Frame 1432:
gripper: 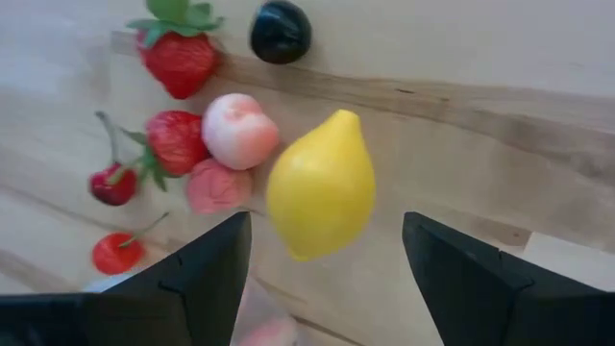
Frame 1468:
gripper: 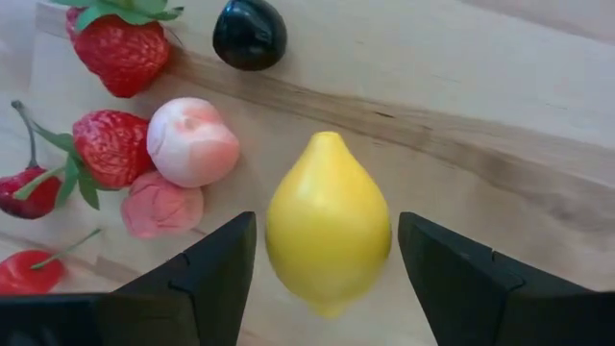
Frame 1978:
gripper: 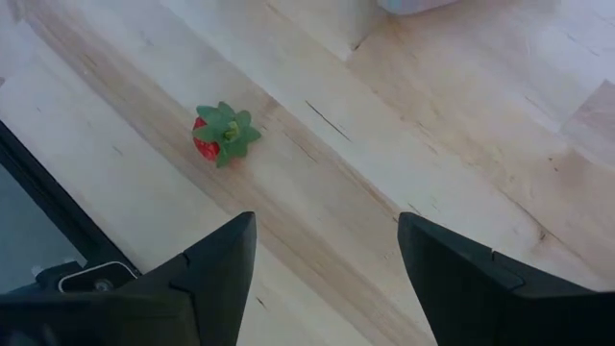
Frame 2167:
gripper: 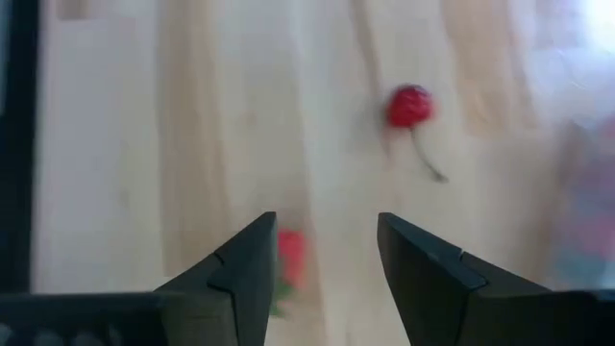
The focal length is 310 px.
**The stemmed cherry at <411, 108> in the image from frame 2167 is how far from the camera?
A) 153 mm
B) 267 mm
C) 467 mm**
A

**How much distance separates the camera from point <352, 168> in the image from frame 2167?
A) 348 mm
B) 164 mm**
B

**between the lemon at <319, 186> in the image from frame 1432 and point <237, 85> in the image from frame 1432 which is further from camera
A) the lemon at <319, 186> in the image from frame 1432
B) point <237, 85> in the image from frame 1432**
B

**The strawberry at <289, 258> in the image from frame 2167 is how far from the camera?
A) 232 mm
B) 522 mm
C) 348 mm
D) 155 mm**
D

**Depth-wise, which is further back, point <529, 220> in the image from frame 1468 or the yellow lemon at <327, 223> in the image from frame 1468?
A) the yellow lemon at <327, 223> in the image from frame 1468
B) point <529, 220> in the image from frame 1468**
B

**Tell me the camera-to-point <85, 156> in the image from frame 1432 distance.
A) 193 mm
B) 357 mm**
A

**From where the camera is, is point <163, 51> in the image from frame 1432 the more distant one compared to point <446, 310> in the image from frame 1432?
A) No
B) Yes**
B

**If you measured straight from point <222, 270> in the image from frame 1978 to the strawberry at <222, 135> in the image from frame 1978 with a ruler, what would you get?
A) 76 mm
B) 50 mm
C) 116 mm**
C

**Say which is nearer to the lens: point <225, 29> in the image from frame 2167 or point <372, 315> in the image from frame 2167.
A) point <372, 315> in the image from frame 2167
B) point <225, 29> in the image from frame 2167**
A

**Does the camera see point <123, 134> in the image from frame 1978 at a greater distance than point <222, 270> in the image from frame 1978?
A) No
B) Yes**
B

